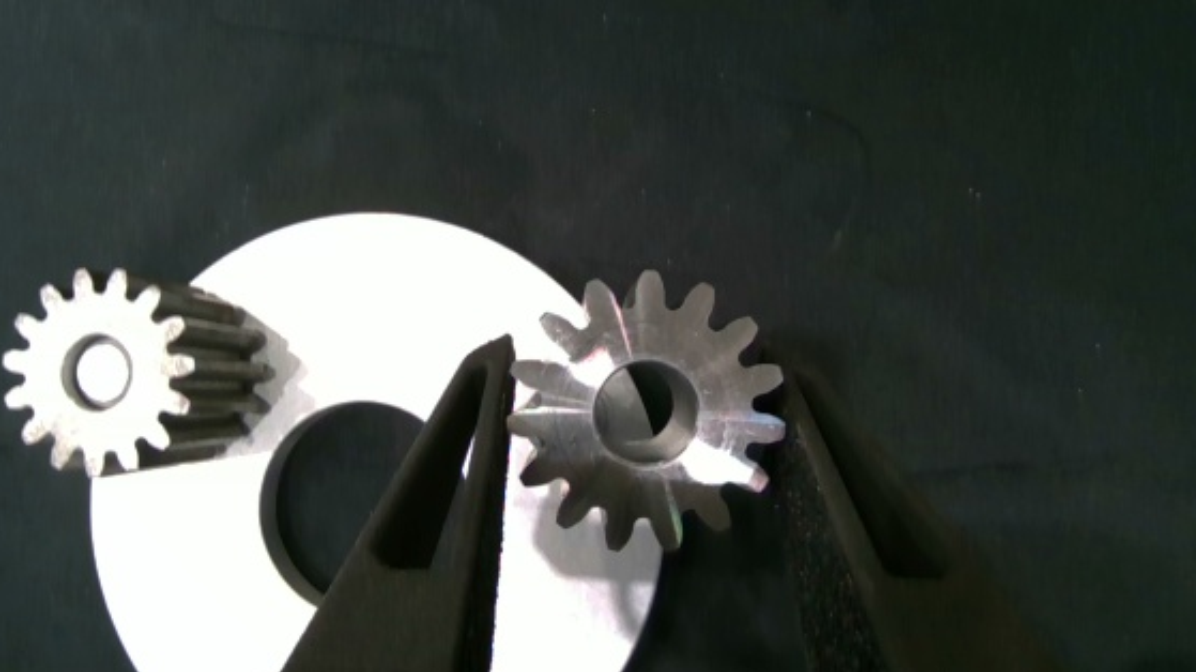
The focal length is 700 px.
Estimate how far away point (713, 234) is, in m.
0.160
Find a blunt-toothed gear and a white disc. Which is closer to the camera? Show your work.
Blunt-toothed gear: pixel (645, 469), depth ≈ 10.8 cm
White disc: pixel (384, 289), depth ≈ 15.9 cm
Depths: 10.8 < 15.9
Closer to the camera: blunt-toothed gear
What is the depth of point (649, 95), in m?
0.162
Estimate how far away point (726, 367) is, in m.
0.109
